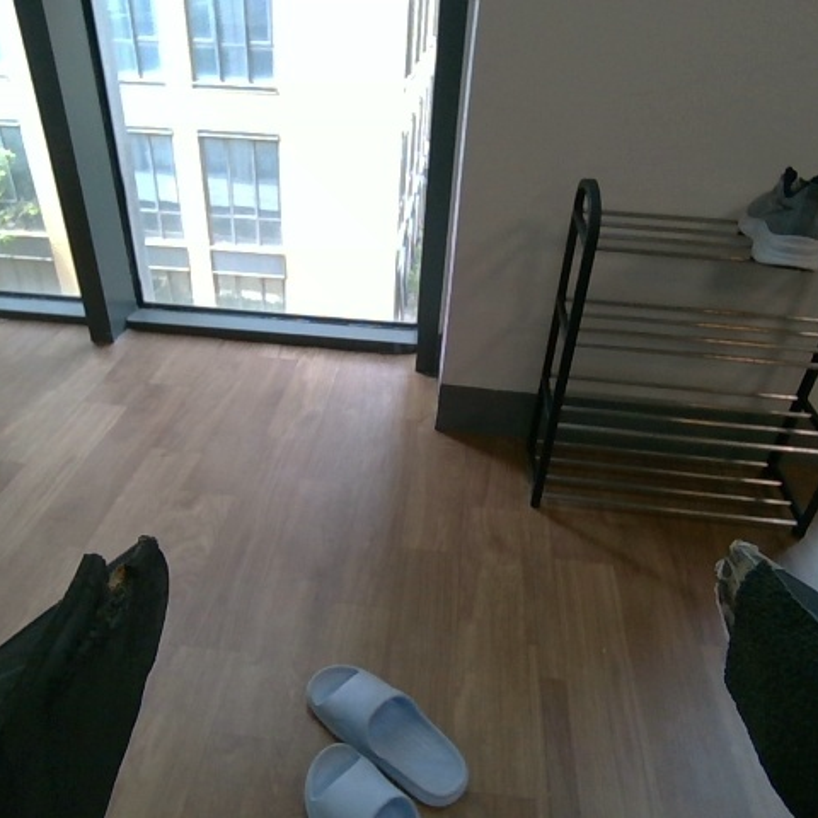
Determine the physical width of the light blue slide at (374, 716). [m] About 0.079 meters
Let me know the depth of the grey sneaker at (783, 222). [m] About 0.904 meters
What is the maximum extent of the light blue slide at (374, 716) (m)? About 0.212 meters
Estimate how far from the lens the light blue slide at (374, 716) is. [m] About 0.763 meters
